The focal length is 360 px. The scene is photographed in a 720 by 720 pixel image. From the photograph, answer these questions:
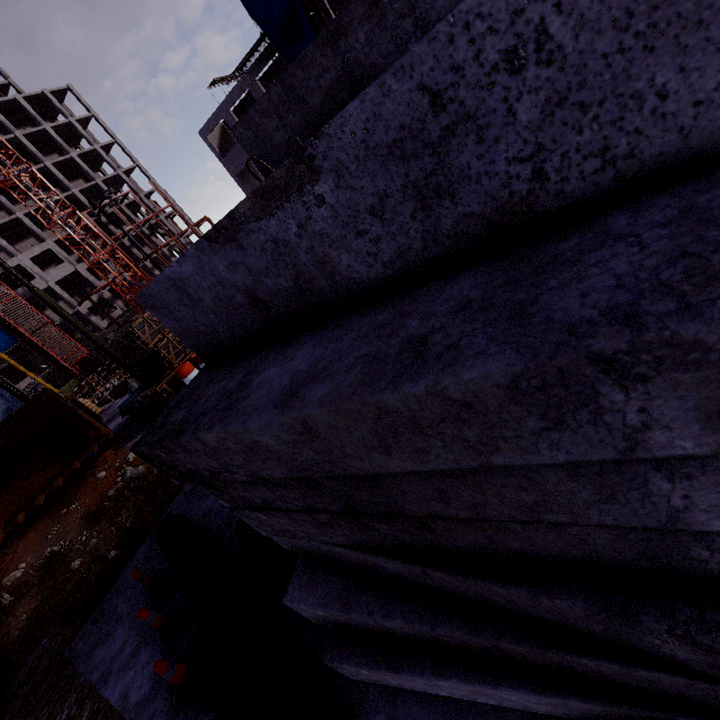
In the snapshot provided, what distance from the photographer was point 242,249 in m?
1.37

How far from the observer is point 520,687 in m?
1.47

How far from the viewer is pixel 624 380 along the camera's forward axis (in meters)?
0.58

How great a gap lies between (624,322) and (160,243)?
67.6 metres

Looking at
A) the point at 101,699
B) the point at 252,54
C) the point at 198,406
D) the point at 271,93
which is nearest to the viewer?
the point at 198,406

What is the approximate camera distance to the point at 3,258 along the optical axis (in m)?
45.4

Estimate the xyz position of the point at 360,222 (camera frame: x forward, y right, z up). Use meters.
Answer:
(1.11, 0.00, 0.42)

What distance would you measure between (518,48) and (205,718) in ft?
15.7

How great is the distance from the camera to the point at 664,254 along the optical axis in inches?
24.4

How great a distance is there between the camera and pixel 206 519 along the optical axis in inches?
219

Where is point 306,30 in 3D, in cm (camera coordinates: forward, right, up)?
(2461, -365, 2249)

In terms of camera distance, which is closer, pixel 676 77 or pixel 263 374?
pixel 676 77

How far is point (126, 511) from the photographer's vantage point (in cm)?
739

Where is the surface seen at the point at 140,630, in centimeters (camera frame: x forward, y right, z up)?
(455, -278, -342)

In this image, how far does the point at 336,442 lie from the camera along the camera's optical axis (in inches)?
40.4

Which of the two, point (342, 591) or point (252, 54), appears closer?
point (342, 591)

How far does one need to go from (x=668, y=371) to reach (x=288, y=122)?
2821 millimetres

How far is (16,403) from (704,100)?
69.3 feet

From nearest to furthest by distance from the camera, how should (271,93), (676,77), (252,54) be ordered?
(676,77), (271,93), (252,54)

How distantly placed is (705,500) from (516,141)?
33.7 inches

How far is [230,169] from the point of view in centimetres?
3609

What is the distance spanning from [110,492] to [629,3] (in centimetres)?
1167
